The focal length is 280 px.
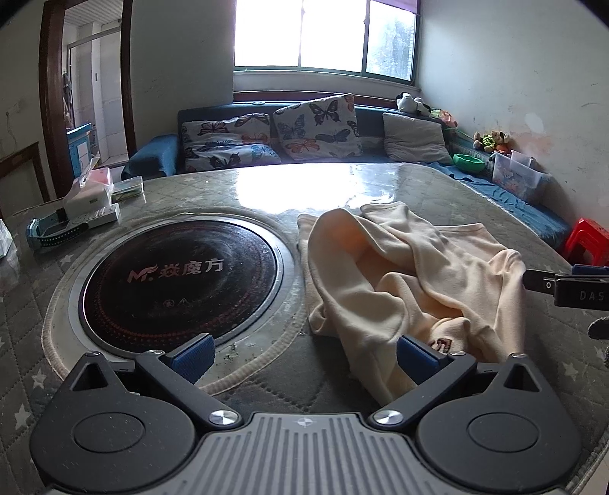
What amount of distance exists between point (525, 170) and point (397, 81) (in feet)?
6.21

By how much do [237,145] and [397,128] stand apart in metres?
1.27

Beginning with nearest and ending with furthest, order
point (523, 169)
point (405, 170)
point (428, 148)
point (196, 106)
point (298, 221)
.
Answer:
point (298, 221) < point (405, 170) < point (523, 169) < point (196, 106) < point (428, 148)

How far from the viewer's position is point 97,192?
36.5cm

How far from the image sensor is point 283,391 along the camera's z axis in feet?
0.60

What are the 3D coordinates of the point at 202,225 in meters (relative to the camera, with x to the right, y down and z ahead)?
(-0.142, -0.058, 0.368)

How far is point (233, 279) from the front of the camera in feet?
0.93

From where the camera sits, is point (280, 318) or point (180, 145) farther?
point (180, 145)

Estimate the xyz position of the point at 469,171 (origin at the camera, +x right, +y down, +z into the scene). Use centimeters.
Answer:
(125.9, -74.6, 182.9)

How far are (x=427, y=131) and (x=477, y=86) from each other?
776 mm

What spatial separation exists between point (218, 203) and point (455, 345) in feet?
1.24

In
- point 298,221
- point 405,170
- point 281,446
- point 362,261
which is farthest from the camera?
point 405,170

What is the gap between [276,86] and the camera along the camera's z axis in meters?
2.26

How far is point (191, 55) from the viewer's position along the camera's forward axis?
1466mm

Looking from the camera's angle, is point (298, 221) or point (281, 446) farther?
point (298, 221)

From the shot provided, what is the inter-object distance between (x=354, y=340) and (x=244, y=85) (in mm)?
2704

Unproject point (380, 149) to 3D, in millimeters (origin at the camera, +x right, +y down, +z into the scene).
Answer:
(588, -944, 2073)

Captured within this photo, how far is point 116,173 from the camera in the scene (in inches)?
106.15

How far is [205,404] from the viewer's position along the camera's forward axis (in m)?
0.07

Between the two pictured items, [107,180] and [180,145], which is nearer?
[107,180]

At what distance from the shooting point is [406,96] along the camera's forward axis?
2.05 meters

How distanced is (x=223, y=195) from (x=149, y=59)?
191.3cm

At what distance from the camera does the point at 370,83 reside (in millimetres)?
2464
